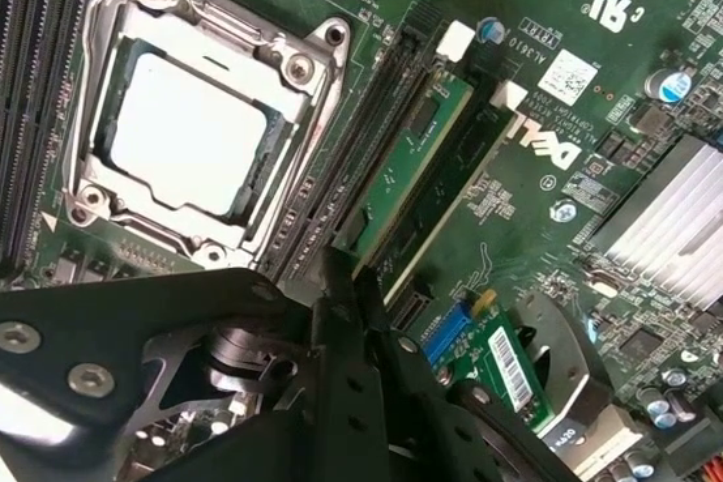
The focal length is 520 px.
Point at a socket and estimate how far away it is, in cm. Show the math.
Position in the image: (195, 126)
Opposite edges: (76, 108), (318, 150)
Apparent size = √((318 - 76)² + (150 - 108)²) = 246 px
Actual size ≈ 7.9 cm
Distance from the camera = focal length × actual size / apparent size = 520 × 7.9 / 246 = 16.7 cm
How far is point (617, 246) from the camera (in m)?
0.16
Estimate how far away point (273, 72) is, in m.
0.15
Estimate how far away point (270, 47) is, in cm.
15.1
